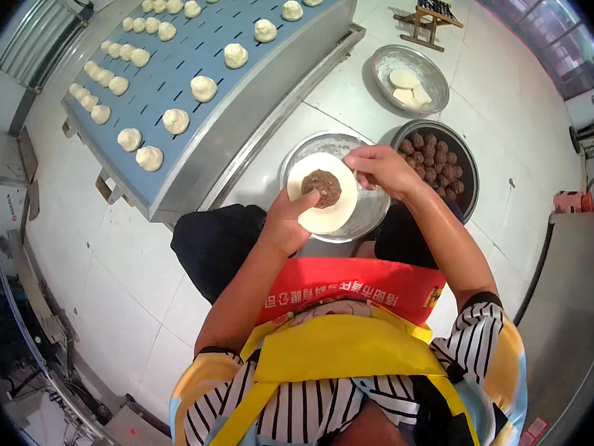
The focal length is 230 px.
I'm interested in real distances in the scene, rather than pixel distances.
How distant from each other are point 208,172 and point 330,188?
450 millimetres

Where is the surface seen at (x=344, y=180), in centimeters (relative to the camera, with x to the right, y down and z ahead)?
(7.2, -6.5, 34.0)

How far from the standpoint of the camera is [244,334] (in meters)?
0.340

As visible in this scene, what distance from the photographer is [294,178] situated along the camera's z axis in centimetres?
34.2

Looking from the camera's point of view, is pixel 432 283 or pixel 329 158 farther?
pixel 432 283

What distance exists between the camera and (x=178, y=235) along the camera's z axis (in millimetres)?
442

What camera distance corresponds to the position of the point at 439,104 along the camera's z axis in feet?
2.632

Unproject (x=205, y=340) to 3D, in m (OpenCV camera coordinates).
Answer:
(-0.152, 0.195, 0.319)

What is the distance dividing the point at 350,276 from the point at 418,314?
0.635ft

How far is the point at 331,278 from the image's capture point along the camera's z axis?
1.674ft

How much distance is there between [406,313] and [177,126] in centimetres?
71.4

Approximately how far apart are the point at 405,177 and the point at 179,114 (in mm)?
526

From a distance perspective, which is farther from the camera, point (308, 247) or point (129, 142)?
point (308, 247)

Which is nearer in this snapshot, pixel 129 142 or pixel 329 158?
pixel 329 158

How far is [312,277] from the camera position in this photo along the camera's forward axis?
0.513 m

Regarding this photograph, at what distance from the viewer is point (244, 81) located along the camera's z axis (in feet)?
1.538

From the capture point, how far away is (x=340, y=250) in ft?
2.599

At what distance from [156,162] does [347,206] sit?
0.484 meters

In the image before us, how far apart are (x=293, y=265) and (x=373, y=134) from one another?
2.149ft

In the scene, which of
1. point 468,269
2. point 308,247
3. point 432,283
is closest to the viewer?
point 468,269

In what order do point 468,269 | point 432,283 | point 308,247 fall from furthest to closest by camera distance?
point 308,247 → point 432,283 → point 468,269

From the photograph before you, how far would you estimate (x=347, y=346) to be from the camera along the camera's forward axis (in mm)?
241

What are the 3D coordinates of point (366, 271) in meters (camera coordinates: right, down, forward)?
(0.155, 0.108, 0.481)
